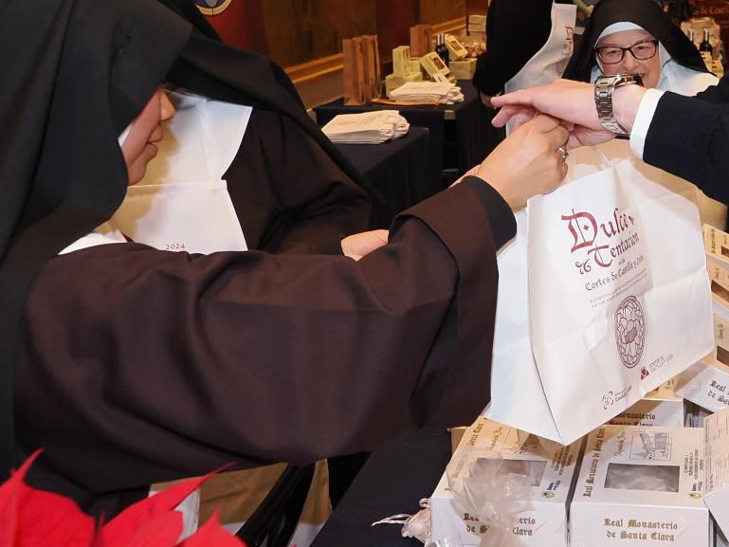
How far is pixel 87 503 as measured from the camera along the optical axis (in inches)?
50.1

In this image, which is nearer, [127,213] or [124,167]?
[124,167]

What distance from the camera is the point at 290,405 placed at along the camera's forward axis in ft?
3.79

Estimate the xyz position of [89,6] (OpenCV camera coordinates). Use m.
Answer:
(-0.33, -0.32, 1.30)

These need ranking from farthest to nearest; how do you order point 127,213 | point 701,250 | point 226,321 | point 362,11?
point 362,11, point 127,213, point 701,250, point 226,321

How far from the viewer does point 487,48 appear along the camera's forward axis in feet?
18.2

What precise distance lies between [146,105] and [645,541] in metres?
0.88

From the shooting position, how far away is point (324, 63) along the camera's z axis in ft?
19.8

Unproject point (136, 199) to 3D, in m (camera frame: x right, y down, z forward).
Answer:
(-0.40, -0.14, 1.95)

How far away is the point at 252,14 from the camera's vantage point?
5033mm

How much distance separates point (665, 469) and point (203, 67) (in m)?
0.97

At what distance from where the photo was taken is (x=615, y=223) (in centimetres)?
143

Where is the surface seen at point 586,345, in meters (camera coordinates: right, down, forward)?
(0.29, 0.10, 1.37)

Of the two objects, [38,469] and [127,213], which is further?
[127,213]

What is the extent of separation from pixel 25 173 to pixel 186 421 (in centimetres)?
32

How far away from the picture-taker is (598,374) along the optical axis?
4.53 ft

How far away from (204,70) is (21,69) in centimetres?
53

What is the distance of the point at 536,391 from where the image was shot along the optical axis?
4.44 feet

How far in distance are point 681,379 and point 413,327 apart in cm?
75

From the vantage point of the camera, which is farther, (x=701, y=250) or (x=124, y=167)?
(x=701, y=250)

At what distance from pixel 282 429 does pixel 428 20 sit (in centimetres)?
773

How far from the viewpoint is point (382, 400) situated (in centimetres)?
118

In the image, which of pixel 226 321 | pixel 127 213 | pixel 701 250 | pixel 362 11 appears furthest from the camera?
pixel 362 11
